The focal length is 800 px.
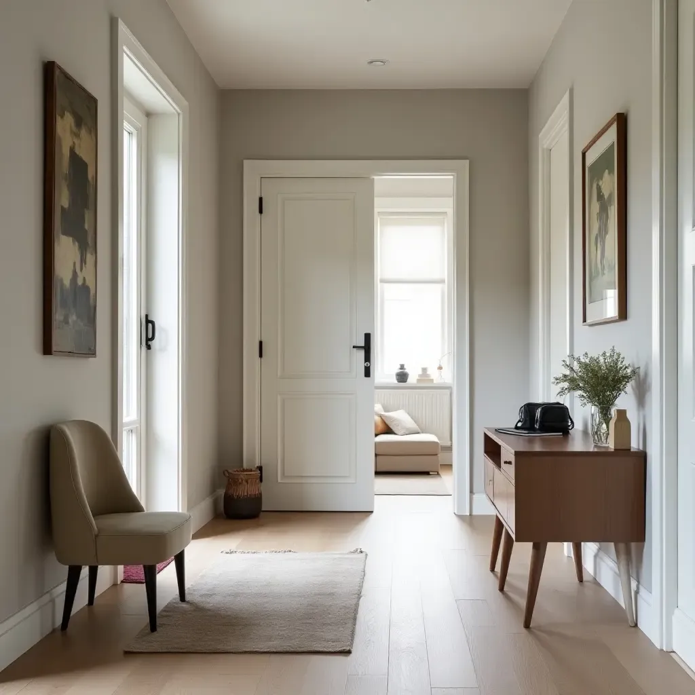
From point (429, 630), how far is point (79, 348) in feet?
5.46

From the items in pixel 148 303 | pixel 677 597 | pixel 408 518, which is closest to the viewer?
pixel 677 597

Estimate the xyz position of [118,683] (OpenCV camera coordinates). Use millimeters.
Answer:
(-691, 1015, 2428)

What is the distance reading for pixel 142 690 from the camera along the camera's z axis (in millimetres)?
2373

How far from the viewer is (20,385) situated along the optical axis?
2.62 metres

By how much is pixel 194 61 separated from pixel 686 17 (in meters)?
2.94

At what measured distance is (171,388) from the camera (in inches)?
173

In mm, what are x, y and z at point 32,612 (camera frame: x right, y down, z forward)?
(-1071, 901, 2734)

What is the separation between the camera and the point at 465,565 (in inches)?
154

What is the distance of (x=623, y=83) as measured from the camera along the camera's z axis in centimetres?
325

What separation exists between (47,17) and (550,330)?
10.6 feet

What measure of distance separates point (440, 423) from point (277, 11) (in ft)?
15.3

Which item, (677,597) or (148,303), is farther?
(148,303)

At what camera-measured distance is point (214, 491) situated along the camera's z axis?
5.25 m

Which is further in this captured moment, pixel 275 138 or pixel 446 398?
pixel 446 398

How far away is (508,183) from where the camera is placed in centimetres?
531

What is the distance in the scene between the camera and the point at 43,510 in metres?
2.84

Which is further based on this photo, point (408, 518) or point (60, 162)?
point (408, 518)

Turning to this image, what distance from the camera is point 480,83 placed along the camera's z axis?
5.25 metres

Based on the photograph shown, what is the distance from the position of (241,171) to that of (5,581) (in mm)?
3451

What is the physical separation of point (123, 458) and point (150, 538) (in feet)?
4.43

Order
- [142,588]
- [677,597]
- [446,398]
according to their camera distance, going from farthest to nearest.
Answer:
[446,398] > [142,588] > [677,597]

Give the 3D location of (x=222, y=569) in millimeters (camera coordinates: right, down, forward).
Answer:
(-585, 1036, 3762)
